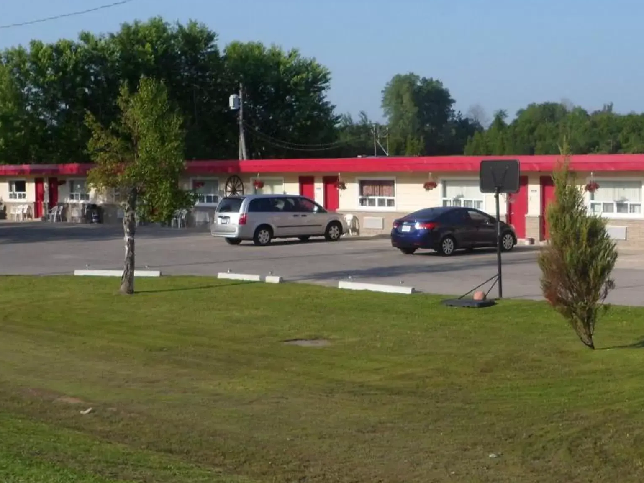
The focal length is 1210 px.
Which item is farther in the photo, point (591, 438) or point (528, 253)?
point (528, 253)

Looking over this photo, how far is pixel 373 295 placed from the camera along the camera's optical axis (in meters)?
25.1

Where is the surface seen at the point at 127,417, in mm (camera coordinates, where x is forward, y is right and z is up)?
(14468, -2268, -2062)

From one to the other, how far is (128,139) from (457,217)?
10676 millimetres

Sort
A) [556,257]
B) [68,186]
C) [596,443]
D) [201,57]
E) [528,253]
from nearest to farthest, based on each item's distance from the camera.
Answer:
[596,443] → [556,257] → [528,253] → [68,186] → [201,57]

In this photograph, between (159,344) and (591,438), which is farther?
(159,344)

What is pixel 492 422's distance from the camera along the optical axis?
13.5 m

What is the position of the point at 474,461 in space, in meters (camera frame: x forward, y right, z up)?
(11.72, 1.49, -2.15)

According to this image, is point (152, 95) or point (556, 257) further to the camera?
point (152, 95)

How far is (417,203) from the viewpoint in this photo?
42486mm

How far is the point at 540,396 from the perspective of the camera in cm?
1478

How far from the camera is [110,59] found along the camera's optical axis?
71.6 metres

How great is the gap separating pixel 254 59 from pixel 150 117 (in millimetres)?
51130

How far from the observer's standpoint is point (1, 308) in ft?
84.4

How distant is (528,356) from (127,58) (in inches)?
2257

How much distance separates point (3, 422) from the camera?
1323 cm

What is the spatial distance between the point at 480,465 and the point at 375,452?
3.99 feet

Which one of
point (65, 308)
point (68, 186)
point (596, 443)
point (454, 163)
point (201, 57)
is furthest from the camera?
point (201, 57)

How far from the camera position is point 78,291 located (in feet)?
90.8

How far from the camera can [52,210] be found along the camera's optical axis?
2323 inches

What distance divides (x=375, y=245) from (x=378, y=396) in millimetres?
23626

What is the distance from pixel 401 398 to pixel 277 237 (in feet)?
84.0

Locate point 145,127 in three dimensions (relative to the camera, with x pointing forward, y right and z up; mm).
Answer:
(25610, -3630, 2360)
